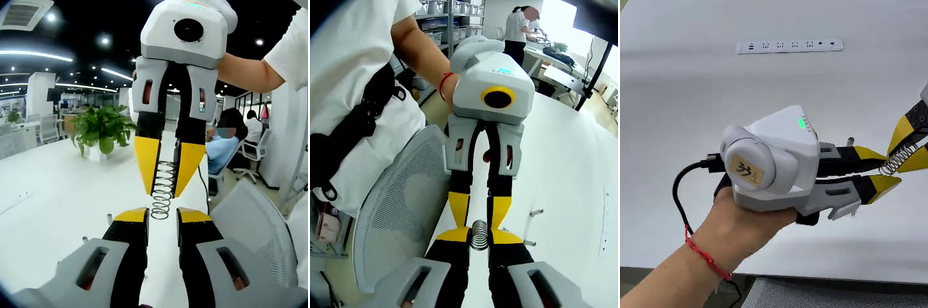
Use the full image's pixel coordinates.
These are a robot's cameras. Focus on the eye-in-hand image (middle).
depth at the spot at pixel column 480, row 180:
372 mm
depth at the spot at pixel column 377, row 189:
233 mm
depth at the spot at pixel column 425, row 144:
308 mm
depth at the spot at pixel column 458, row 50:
97 mm
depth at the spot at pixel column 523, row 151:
417 mm
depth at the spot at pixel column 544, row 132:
463 mm
